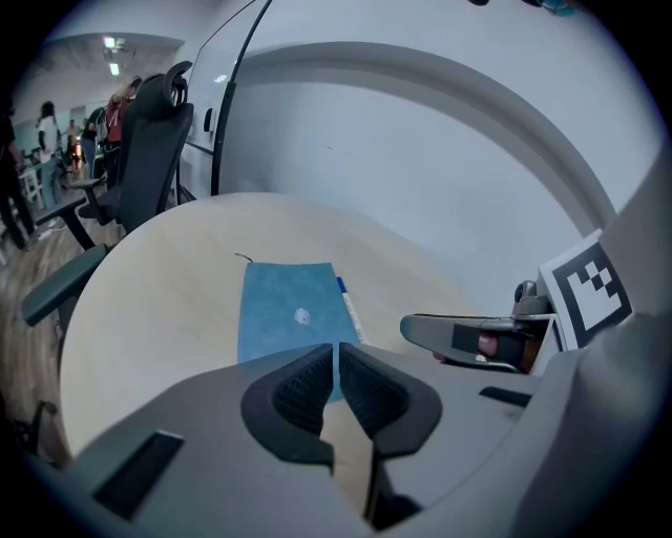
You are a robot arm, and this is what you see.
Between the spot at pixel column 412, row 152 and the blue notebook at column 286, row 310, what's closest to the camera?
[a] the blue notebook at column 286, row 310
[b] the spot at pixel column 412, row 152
a
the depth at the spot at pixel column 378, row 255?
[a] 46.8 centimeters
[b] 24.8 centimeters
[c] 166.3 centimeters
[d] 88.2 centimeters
a
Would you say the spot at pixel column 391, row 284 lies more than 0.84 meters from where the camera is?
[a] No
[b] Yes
a
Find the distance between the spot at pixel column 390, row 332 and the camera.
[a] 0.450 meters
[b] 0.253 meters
b
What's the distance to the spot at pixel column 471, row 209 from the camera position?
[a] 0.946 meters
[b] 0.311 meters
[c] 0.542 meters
c
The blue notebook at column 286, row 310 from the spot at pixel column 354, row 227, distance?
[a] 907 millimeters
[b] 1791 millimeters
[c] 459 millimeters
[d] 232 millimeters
c
